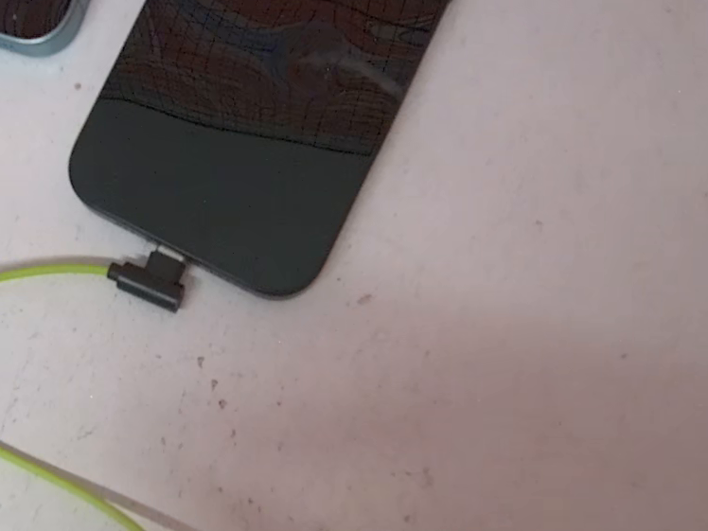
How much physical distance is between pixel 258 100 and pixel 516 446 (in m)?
0.101

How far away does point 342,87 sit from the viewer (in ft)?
0.575

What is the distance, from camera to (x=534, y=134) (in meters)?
0.186

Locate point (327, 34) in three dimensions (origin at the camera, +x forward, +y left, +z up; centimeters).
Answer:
(17.8, 0.9, 5.6)

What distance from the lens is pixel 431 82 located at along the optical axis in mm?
185

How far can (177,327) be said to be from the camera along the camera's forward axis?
0.159m

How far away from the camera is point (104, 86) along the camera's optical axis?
16.4 cm

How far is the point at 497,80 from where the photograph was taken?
18.8 centimetres

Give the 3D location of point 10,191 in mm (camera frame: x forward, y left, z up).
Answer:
(159, 92, 20)

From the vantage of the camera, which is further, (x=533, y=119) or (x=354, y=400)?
(x=533, y=119)

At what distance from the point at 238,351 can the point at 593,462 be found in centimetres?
8.5

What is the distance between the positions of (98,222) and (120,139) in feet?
0.070

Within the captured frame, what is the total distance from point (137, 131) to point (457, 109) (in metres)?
0.083

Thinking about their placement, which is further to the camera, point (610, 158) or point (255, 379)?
point (610, 158)

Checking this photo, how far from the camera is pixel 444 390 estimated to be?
0.167 m

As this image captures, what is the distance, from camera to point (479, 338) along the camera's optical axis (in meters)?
0.172

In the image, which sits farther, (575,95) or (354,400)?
(575,95)

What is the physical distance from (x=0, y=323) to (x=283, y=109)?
3.59 inches

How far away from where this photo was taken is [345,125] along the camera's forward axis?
0.568 ft

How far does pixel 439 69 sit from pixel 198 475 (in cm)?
11.6

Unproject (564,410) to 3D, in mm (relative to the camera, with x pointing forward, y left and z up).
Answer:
(171, -47, -33)
